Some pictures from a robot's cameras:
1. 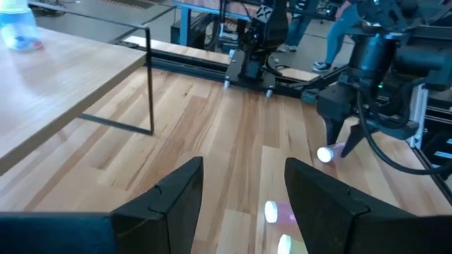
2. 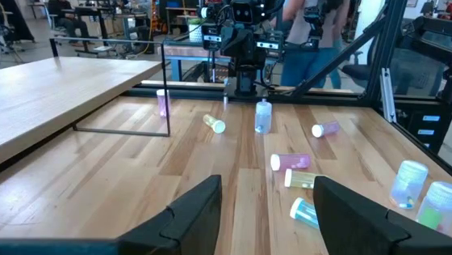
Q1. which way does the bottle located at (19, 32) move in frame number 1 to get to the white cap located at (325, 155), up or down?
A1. down

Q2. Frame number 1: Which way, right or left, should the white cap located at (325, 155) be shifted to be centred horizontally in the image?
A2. left

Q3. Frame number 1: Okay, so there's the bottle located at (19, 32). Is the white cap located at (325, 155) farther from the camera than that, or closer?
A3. farther

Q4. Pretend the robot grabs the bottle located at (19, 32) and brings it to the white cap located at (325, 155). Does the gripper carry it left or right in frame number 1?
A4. right

